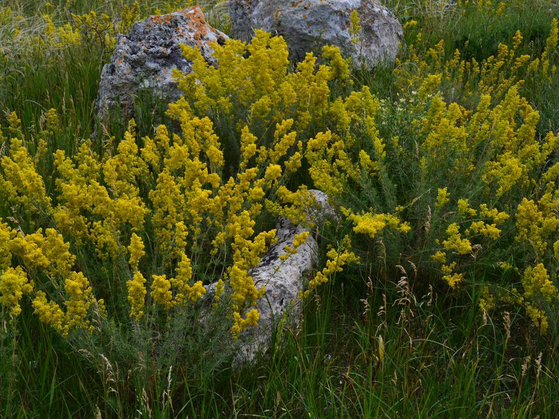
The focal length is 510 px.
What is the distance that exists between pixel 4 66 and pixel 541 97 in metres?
5.38

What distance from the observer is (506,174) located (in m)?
2.83

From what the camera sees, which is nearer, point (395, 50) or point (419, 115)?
point (419, 115)

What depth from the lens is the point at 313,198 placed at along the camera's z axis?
2831 millimetres

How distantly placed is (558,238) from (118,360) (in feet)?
7.32

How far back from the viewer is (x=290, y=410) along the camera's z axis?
6.55ft

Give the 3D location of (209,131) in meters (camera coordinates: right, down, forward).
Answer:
(-0.41, -0.45, 2.96)

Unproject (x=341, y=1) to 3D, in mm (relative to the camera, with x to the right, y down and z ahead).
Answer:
(667, -2234, 5503)

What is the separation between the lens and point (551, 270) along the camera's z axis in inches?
100

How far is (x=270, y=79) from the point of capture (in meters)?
3.46

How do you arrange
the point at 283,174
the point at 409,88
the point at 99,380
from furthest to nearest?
1. the point at 409,88
2. the point at 283,174
3. the point at 99,380

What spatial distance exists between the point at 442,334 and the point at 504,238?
752mm

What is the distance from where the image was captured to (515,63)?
492 centimetres

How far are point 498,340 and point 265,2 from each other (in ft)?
15.0

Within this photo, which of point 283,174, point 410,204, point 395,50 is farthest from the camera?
point 395,50

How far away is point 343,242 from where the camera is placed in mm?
2773

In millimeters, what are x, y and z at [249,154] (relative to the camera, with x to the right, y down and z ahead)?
(-152, -279, 2605)

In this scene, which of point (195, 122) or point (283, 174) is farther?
point (283, 174)

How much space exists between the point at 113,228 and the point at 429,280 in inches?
67.1

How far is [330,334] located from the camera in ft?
8.22

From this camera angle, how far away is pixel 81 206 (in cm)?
231

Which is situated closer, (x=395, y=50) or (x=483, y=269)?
(x=483, y=269)

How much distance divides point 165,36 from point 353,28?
6.00 ft
